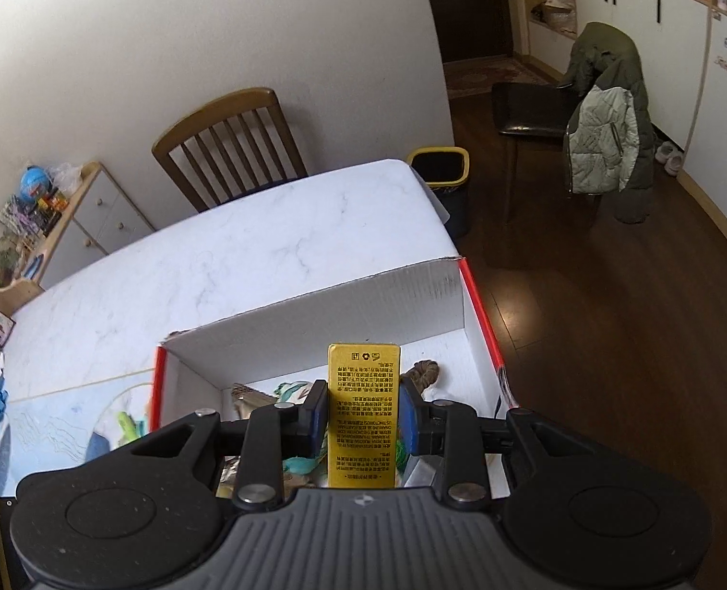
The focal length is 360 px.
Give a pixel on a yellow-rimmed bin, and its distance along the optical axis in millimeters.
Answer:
(440,172), 1260 millimeters

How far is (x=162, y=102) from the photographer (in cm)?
93.9

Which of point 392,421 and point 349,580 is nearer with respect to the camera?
point 349,580

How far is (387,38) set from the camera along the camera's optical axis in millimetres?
930

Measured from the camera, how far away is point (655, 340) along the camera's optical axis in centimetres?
93.1

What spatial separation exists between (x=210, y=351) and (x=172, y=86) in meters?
1.07

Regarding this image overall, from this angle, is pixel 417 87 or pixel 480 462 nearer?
pixel 480 462

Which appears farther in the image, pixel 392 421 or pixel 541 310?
pixel 541 310

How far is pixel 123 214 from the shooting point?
1.15 metres

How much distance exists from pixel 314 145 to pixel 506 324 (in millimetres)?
920

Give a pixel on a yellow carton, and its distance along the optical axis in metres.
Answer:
(363,413), 0.132 metres

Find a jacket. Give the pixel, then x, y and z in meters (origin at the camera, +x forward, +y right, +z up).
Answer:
(601, 135), at (0.847, 0.732, 0.495)

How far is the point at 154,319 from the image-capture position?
47.5 centimetres

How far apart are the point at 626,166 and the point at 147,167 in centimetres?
165.2

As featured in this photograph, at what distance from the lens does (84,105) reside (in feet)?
2.73

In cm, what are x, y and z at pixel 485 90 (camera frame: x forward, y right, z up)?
(204.7, 82.2, 138.6)

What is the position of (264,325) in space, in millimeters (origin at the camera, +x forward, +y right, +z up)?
(295, -84, -25)

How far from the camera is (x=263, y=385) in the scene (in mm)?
364

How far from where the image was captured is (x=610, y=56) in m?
0.72

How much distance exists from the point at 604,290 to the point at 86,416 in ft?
4.89

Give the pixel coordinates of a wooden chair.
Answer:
(232, 141)
